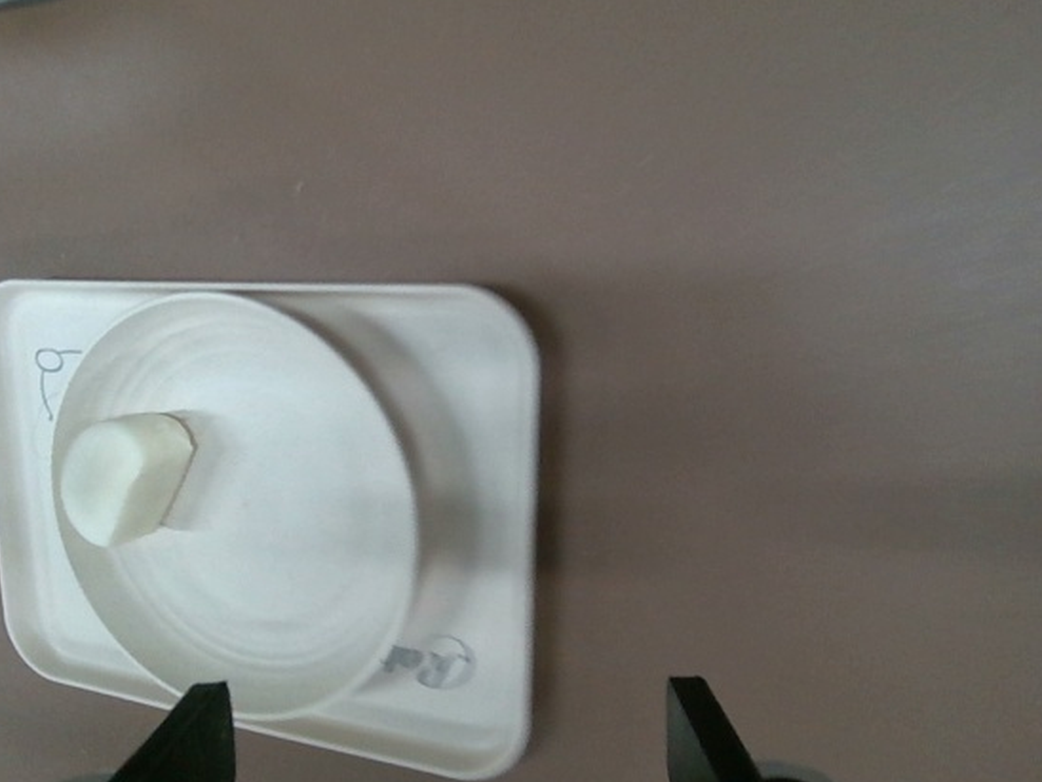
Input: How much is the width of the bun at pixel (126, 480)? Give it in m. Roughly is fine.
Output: 0.05 m.
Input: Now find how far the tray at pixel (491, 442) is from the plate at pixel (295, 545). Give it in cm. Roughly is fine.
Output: 11 cm.
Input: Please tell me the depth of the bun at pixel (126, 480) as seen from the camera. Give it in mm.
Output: 336 mm.
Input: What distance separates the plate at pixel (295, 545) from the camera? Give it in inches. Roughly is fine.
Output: 14 in.
